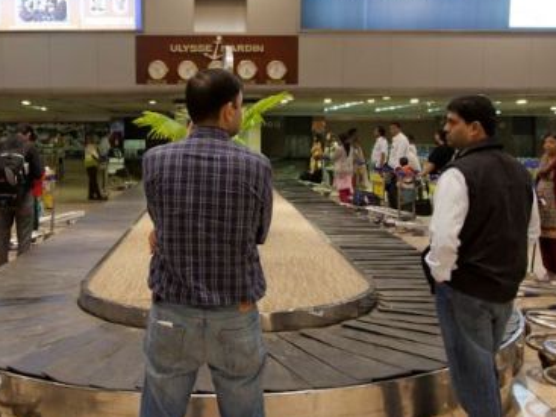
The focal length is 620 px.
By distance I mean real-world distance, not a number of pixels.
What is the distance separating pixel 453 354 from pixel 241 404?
3.97ft

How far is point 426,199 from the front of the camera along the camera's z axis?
44.9 ft

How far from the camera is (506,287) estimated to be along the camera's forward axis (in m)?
2.80

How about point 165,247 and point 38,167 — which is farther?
point 38,167

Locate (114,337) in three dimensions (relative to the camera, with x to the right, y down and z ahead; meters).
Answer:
(-1.07, 0.80, 4.02)

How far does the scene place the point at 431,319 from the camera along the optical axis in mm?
4655

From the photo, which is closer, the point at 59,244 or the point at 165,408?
the point at 165,408

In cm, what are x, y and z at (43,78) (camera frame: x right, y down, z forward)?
(-510, -285, 1263)

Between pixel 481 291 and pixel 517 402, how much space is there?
1.81 meters

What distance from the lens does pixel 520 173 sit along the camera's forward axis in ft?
9.23

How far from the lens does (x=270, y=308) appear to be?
14.5 ft

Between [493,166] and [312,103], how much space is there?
1725 centimetres

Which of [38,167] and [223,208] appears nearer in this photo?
[223,208]

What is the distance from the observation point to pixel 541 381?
463cm

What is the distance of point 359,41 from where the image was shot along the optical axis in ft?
42.7

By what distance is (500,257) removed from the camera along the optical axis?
109 inches

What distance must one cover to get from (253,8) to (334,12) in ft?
5.67

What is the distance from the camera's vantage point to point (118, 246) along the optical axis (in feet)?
21.1

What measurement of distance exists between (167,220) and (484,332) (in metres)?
1.60

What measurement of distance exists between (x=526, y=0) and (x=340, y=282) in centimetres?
1053

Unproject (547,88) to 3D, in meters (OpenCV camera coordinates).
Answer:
(5.72, -2.67, 13.46)
